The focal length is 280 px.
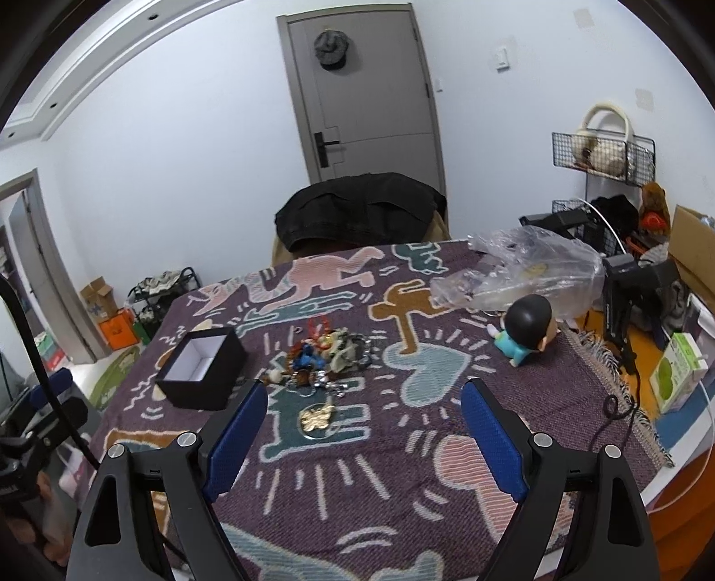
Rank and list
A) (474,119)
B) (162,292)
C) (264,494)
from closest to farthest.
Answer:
(264,494), (474,119), (162,292)

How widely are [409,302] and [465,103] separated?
4.194 feet

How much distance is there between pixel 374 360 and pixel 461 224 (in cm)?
153.8

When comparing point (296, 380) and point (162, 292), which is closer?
point (296, 380)

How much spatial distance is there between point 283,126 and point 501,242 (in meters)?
1.589

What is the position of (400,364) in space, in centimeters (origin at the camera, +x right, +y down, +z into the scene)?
(5.5, 9.5, 34.5)

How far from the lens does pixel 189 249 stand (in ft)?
5.835

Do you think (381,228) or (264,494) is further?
(381,228)

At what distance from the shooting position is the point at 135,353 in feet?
5.908

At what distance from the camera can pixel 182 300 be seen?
0.625 meters

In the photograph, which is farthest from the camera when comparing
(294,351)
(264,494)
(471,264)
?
(471,264)

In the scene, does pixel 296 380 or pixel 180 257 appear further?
pixel 180 257

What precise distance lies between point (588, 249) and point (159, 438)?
0.648m

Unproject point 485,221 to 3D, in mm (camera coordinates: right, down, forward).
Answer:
(671, -374, 1328)

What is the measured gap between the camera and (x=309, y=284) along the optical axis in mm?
587

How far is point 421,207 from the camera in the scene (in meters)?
0.740

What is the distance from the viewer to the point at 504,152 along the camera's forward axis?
973 millimetres

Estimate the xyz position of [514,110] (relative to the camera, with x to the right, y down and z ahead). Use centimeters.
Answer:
(59.9, -71.2, 78.1)

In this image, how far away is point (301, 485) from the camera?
0.219 m

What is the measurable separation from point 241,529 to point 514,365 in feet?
1.174

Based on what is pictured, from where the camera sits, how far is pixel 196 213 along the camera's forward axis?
5.478 feet

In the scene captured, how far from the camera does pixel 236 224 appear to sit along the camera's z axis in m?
1.757

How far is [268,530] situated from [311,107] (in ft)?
6.140
